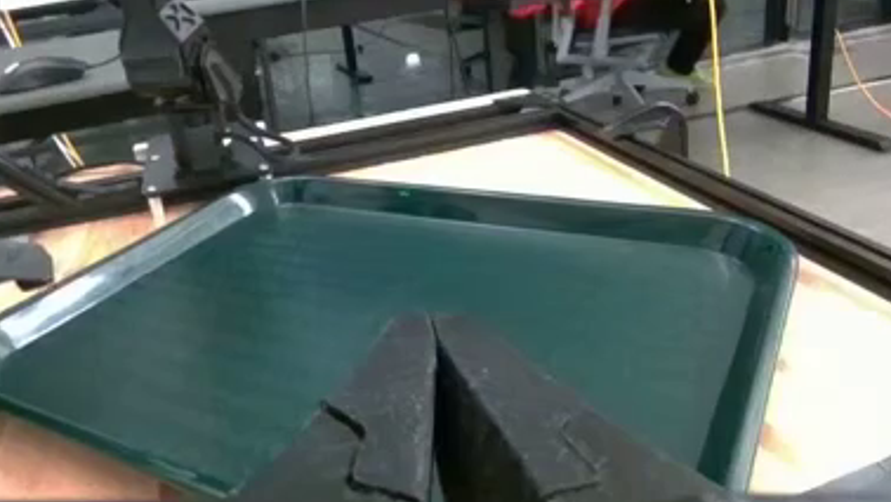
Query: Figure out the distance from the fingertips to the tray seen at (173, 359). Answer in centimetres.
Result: Approx. 38.5 centimetres
